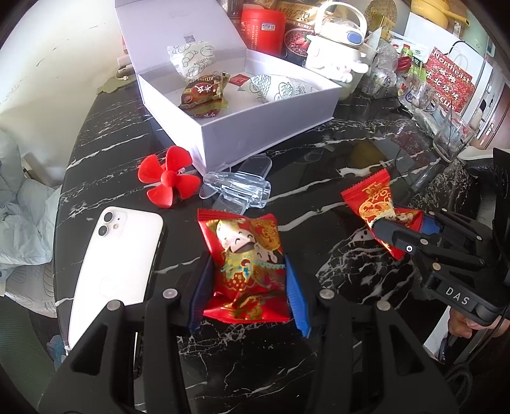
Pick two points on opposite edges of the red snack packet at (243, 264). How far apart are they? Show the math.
Actual span ~ 4.0 cm
Endpoints: (215, 267), (284, 262)
Apparent span = sqrt((284 - 215)**2 + (267 - 262)**2) = 69 px
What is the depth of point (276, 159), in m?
0.206
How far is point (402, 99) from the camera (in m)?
0.349
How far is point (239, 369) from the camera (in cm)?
9.8
